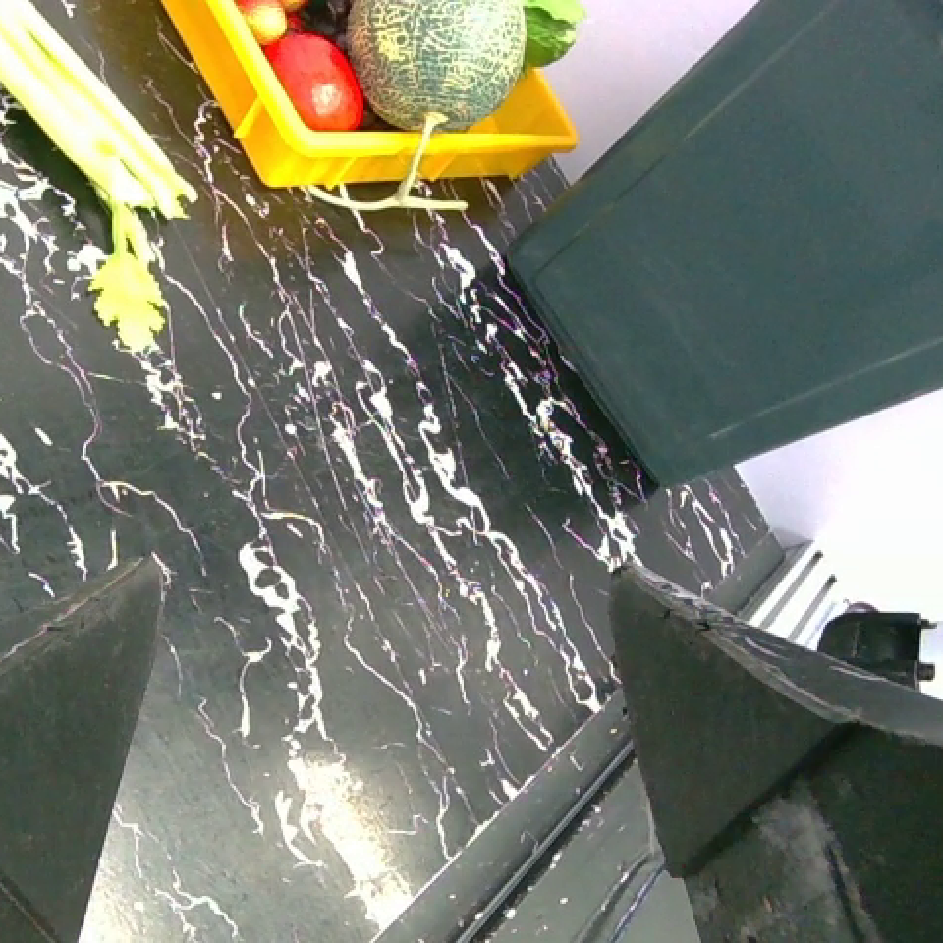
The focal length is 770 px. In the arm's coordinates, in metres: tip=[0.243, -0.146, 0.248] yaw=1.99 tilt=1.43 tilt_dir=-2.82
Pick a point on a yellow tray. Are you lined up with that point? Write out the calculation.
Yellow tray: pixel (293, 156)
Where the gripper would land if it went straight down: (55, 760)
Offset right in the picture ≈ 0.053 m
Offset up in the picture ≈ 0.378 m
Picture right, in the arm's axes = (cos(yaw), sin(yaw)) = (cos(1.99), sin(1.99)) = (-0.407, 0.913)
Picture up, in the arm's axes = (-sin(yaw), cos(yaw)) = (-0.913, -0.407)
Move = offset right * picture right + offset up * picture up = 0.053 * (-0.407, 0.913) + 0.378 * (-0.913, -0.407) = (-0.367, -0.105) m
Target = tip + move = (0.243, -0.146) + (-0.367, -0.105) = (-0.124, -0.251) m
Distance to move = sqrt((-0.367)^2 + (-0.105)^2) = 0.382 m
Lined up (within 0.02 m)? 0.382 >= 0.02, so no
